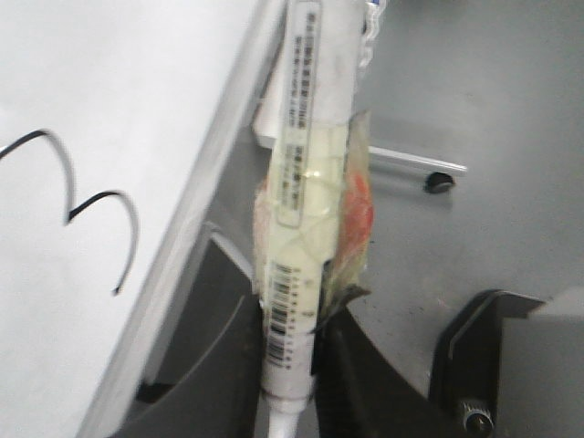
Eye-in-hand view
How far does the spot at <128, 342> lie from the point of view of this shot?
0.238m, roughly.

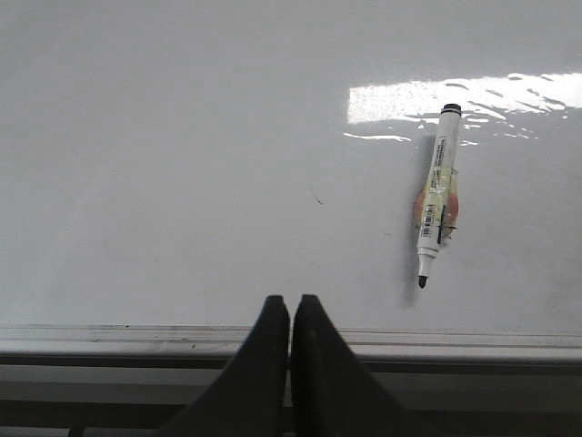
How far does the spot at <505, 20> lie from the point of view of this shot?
0.397m, roughly.

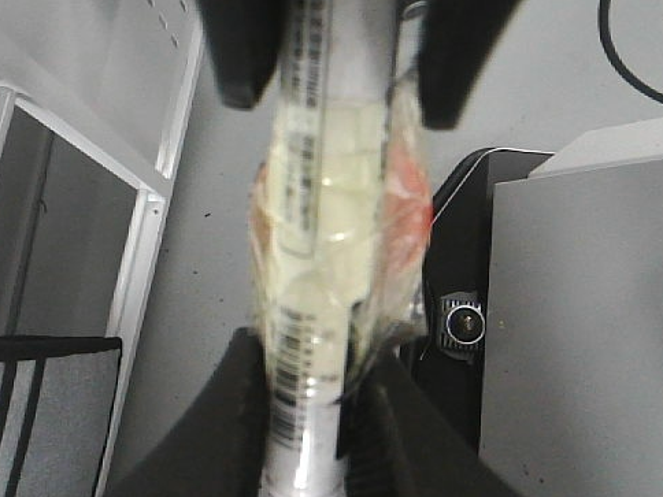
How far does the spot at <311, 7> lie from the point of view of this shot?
0.077m, roughly.

